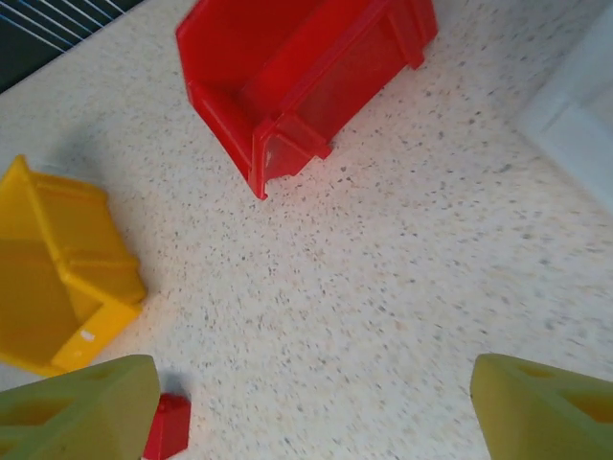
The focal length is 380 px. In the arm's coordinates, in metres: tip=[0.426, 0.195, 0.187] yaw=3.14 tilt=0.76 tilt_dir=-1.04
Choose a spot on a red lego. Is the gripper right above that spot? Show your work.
Red lego: at (169, 435)
Where the gripper would land: (426, 327)
Offset right in the picture ≈ -0.201 m
Offset up in the picture ≈ -0.088 m
Picture right, in the arm's axes = (cos(yaw), sin(yaw)) = (cos(3.14), sin(3.14)) = (-1.000, 0.002)
Picture up, in the arm's axes = (-sin(yaw), cos(yaw)) = (-0.002, -1.000)
Move = offset right * picture right + offset up * picture up = -0.201 * (-1.000, 0.002) + (-0.088) * (-0.002, -1.000) = (0.201, 0.088) m
Goal = tip + move = (0.426, 0.195) + (0.201, 0.088) = (0.627, 0.283) m
Distance to move = sqrt(0.201^2 + 0.088^2) = 0.219 m
Lined up (within 0.02 m)? 0.219 >= 0.02, so no
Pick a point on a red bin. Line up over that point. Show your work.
Red bin: at (280, 72)
Where the gripper would land: (426, 327)
Offset right in the picture ≈ -0.103 m
Offset up in the picture ≈ 0.208 m
Picture right, in the arm's axes = (cos(yaw), sin(yaw)) = (cos(3.14), sin(3.14)) = (-1.000, 0.002)
Picture up, in the arm's axes = (-sin(yaw), cos(yaw)) = (-0.002, -1.000)
Move = offset right * picture right + offset up * picture up = -0.103 * (-1.000, 0.002) + 0.208 * (-0.002, -1.000) = (0.103, -0.208) m
Goal = tip + move = (0.426, 0.195) + (0.103, -0.208) = (0.529, -0.013) m
Distance to move = sqrt(0.103^2 + (-0.208)^2) = 0.232 m
Lined up before the move (within 0.02 m)? 0.232 >= 0.02, so no
